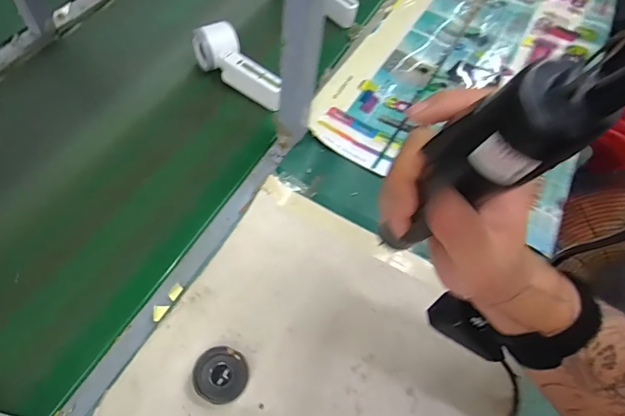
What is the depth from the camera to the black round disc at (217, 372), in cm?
36.5
